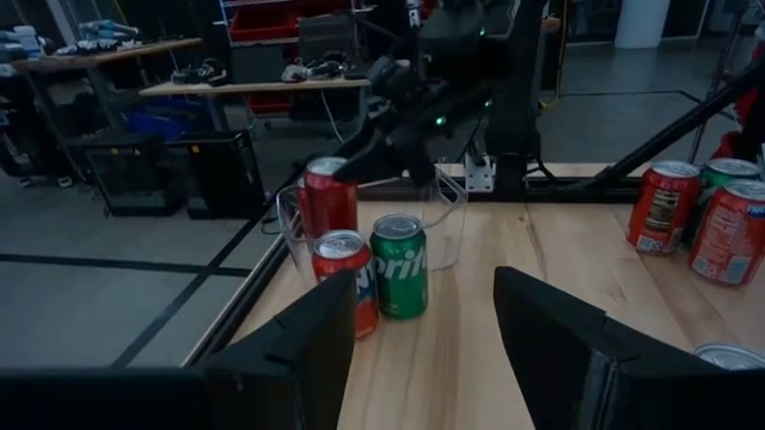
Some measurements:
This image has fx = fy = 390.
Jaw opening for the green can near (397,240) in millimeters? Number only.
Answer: 59
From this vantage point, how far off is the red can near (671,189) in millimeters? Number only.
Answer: 499
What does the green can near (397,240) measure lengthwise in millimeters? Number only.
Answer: 126
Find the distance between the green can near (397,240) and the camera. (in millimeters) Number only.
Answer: 422
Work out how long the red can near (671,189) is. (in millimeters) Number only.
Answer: 130
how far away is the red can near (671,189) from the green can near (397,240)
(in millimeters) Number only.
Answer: 372
